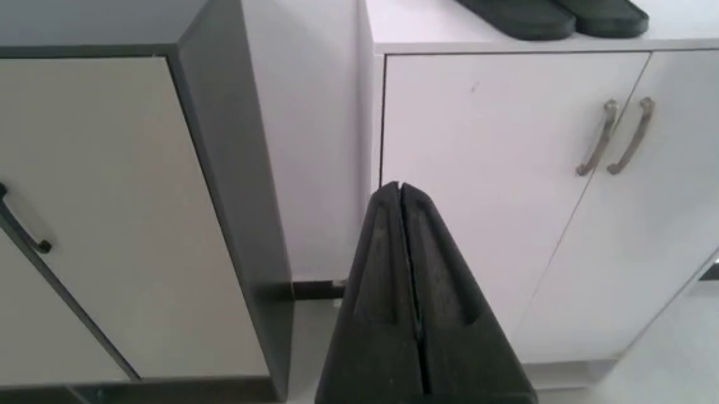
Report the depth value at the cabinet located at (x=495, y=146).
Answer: 40.6 cm
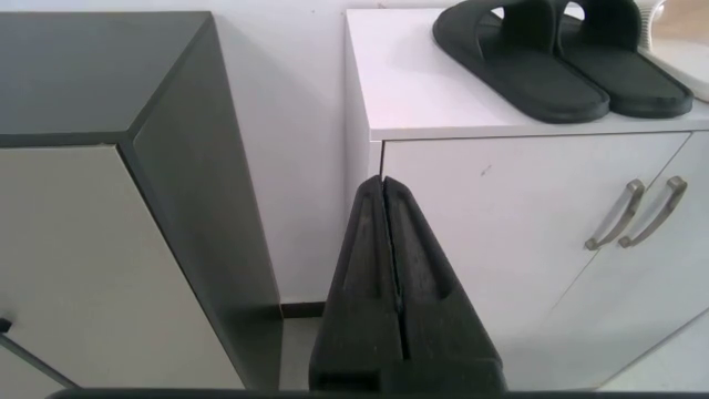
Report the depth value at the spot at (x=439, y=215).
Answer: 33.5 cm
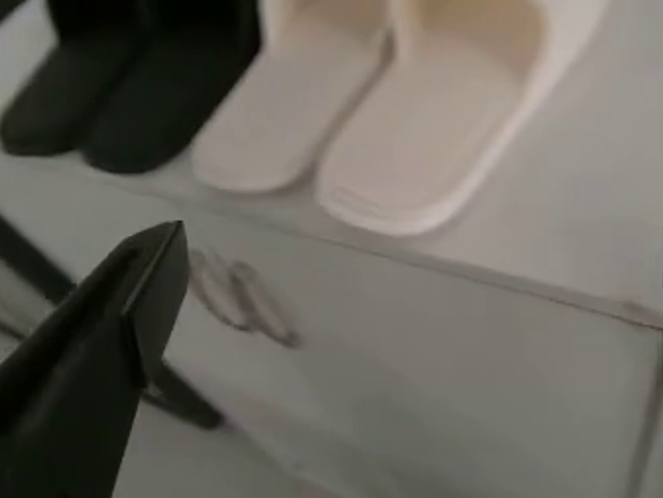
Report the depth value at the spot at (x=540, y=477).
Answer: 45.7 cm
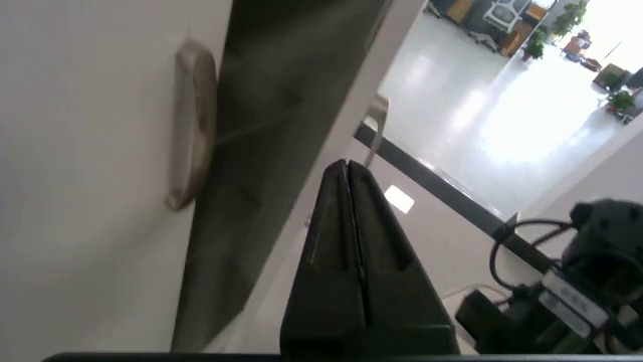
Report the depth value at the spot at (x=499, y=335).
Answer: 28.9 cm
